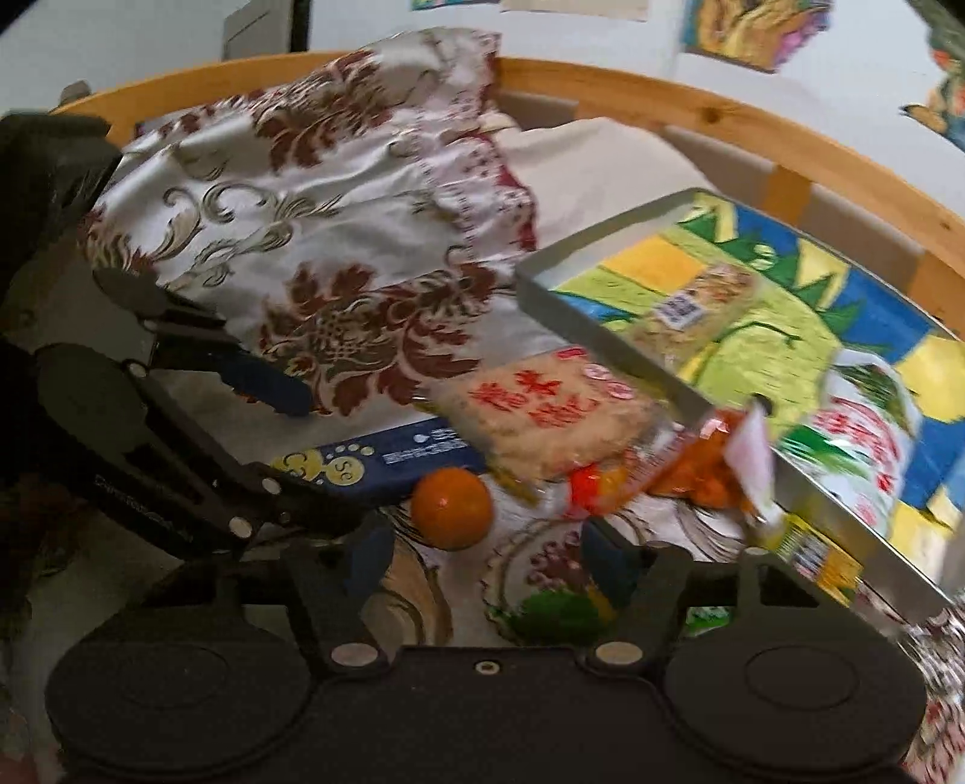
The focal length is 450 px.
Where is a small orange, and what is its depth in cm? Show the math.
Position in the image: (450, 507)
Opposite edges: (451, 467), (451, 550)
Apparent span = 550 - 467 = 83 px
True span: about 3.4 cm
Distance = focal length * true span / apparent span = 450 * 3.4 / 83 = 18.4 cm
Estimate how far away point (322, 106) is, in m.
0.344
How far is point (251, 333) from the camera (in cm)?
25.3
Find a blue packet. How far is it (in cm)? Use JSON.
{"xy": [377, 469], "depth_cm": 18.9}
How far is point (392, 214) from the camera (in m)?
0.324
